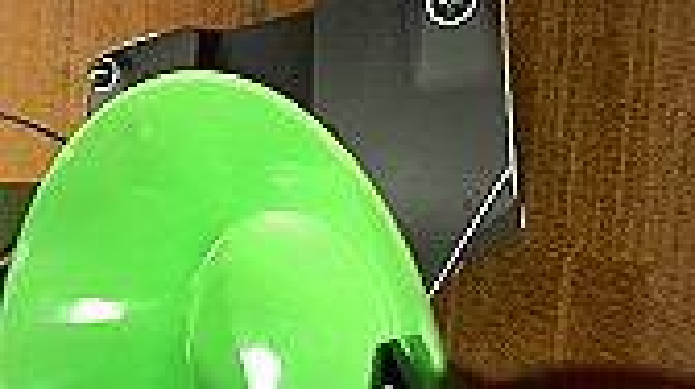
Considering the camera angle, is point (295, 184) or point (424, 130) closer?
point (295, 184)

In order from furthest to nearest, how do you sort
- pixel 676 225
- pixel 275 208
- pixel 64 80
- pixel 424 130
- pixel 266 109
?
1. pixel 64 80
2. pixel 676 225
3. pixel 424 130
4. pixel 275 208
5. pixel 266 109

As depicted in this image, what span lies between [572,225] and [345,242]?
0.597m

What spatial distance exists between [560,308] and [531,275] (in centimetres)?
6.9

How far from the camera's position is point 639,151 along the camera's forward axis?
591 millimetres

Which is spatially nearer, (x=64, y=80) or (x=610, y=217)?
(x=610, y=217)

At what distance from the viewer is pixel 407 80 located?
433 mm

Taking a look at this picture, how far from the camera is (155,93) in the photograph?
5.82 inches

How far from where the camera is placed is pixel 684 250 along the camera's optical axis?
1.878 ft

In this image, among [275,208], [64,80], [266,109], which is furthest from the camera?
[64,80]

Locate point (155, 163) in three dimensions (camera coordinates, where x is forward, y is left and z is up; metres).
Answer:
(0.168, 0.086, 0.014)

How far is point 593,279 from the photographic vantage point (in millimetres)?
611

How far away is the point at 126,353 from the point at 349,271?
0.110 m

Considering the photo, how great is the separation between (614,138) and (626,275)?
0.220 metres

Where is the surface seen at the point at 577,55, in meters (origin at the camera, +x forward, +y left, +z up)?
(0.616, -0.380, 0.229)

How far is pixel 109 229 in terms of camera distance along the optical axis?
0.170 m

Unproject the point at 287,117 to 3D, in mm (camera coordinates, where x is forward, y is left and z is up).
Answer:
(136, 22, 28)

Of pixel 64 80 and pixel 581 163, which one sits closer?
pixel 581 163

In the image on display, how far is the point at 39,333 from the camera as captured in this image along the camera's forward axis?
0.160 meters

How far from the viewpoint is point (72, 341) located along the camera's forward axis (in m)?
0.164

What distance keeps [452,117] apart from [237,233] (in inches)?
12.02

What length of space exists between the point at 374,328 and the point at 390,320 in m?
0.010

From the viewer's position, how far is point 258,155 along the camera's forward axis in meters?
0.160
